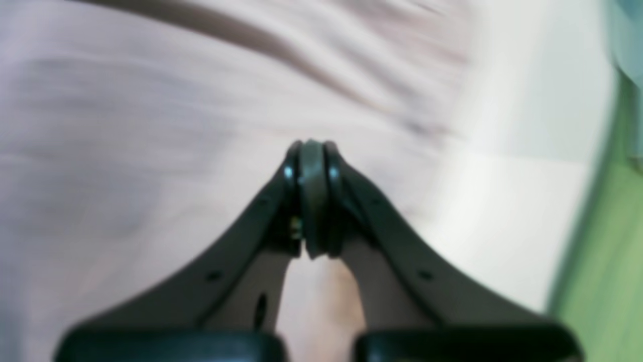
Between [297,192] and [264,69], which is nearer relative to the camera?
[297,192]

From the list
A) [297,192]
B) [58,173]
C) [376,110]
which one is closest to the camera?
[297,192]

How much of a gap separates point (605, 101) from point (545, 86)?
103 mm

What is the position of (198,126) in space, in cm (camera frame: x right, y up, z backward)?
(-8.7, 3.8, -19.3)

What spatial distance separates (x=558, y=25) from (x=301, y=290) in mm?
418

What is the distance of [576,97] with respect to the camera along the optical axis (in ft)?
1.042

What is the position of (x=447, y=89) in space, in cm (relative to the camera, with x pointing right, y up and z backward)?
(11.9, 8.8, -26.3)

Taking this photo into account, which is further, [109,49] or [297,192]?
[109,49]

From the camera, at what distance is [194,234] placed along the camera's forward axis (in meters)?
0.183

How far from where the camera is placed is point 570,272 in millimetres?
279

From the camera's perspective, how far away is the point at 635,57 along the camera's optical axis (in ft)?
1.107

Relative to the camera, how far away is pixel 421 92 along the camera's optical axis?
0.253m

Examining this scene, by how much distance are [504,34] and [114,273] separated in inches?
16.08

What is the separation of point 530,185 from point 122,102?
1.185 feet

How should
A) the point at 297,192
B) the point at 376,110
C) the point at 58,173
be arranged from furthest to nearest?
the point at 376,110 → the point at 58,173 → the point at 297,192

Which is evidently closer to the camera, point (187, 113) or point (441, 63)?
point (187, 113)

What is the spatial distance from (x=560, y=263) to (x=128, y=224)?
0.383m

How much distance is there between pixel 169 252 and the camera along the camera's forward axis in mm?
177

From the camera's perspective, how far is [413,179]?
238 millimetres

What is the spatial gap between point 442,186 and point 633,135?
274 millimetres

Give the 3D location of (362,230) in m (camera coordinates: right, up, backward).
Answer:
(0.011, -0.014, -0.079)

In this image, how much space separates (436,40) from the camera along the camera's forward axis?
26.6 centimetres

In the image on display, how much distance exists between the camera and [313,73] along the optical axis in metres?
0.224
